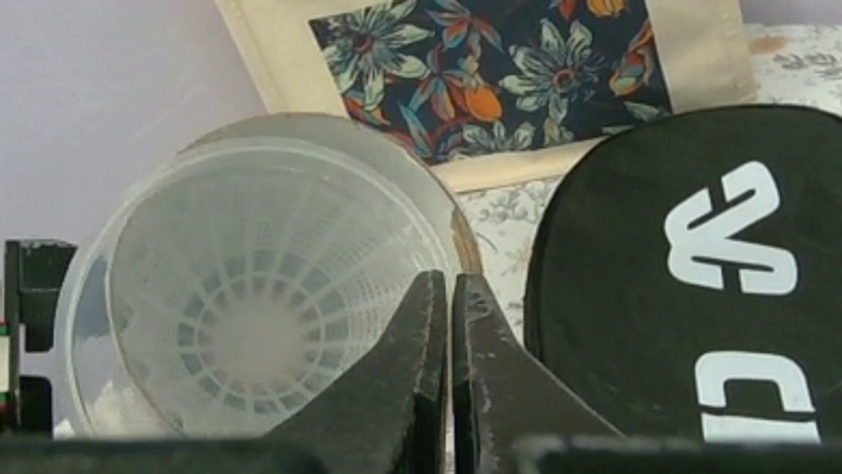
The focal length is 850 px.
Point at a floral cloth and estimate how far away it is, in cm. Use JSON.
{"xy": [528, 63], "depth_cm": 56.5}
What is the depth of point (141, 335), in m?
0.147
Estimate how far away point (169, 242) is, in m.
0.150
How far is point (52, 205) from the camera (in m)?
0.600
